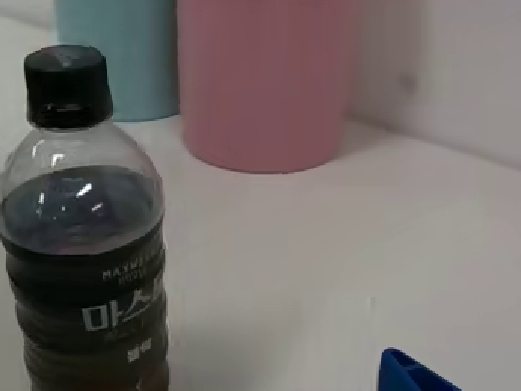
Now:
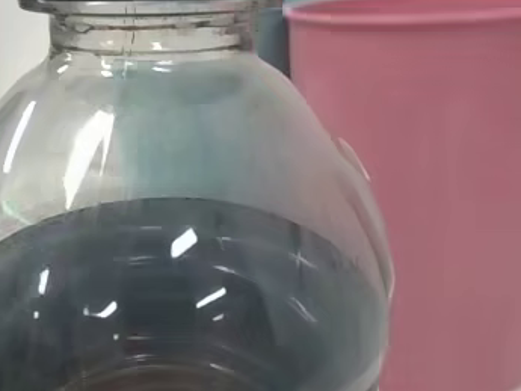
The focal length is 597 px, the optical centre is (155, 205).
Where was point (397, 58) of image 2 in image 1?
out of view
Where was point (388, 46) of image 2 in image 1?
out of view
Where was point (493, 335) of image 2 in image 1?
[301, 121]
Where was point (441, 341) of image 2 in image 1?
[266, 124]
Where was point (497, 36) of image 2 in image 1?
out of view
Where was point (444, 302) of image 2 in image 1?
[268, 95]
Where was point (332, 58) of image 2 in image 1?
out of view
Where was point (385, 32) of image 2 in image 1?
out of view
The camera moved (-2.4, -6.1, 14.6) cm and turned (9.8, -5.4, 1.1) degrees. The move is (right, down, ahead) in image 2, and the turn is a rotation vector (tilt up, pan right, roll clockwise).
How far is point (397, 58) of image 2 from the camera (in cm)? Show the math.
In image 1: out of view, so can't triangulate
Estimated depth ≈ 27.5 cm
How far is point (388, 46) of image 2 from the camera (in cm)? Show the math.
In image 1: out of view, so can't triangulate
Estimated depth ≈ 27.6 cm
